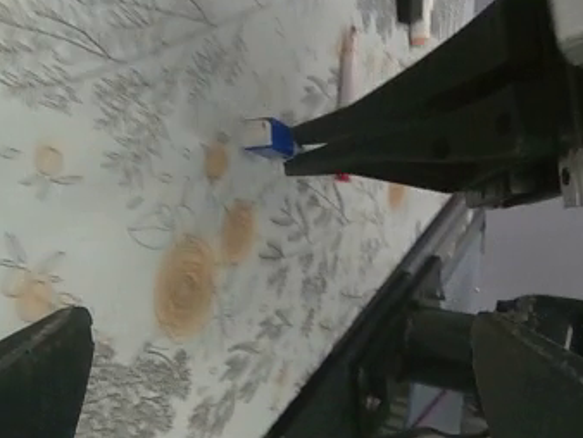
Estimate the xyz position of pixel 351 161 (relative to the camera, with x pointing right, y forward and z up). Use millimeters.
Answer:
(24, 274, 23)

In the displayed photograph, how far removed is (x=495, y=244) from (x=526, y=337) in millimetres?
693

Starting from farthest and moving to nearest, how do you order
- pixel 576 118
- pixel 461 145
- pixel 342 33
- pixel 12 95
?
pixel 342 33
pixel 461 145
pixel 576 118
pixel 12 95

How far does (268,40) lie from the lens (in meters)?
0.307

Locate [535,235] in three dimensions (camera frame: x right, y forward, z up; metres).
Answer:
(0.275, 0.762, -0.019)

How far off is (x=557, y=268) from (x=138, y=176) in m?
0.636

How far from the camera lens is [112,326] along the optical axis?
232 mm

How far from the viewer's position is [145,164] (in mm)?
240

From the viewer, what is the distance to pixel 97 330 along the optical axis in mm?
226

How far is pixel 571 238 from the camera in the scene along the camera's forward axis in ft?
2.441

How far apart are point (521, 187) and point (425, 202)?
0.316 m

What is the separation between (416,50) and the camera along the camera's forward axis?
0.501m

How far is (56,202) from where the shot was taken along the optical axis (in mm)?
204

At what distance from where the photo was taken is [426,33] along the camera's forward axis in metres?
0.486

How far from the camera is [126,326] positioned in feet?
0.784

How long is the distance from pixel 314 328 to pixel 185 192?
0.156 meters

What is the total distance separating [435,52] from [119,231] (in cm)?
12.8

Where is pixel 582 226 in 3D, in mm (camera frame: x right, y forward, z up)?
(315, 733, -9)

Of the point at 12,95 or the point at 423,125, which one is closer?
the point at 12,95

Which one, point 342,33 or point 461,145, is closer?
point 461,145

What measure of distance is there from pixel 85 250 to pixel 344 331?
0.243 meters

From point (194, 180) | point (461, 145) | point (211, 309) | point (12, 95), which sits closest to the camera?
point (12, 95)

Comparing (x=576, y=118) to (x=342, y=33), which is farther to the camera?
(x=342, y=33)
